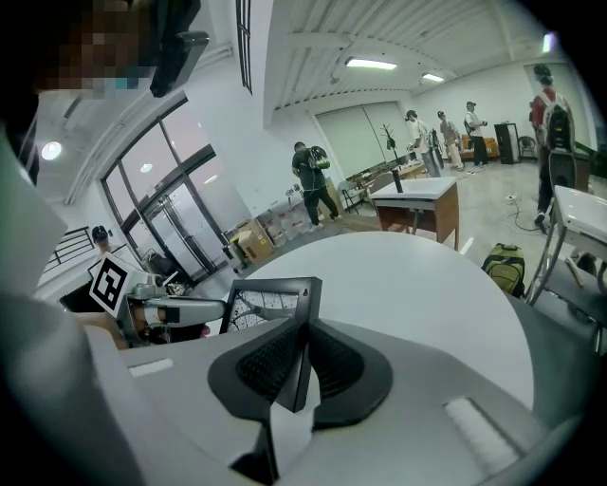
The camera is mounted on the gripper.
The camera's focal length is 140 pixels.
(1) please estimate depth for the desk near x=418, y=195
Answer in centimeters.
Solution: 72.9 cm.
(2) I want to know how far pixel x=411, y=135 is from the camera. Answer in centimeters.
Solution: 346.6 cm.
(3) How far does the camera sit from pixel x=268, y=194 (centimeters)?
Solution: 305.5 cm.
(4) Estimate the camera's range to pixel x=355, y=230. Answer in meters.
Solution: 2.022 m.
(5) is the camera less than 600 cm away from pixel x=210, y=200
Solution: Yes.
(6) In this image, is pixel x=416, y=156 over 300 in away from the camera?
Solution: No.
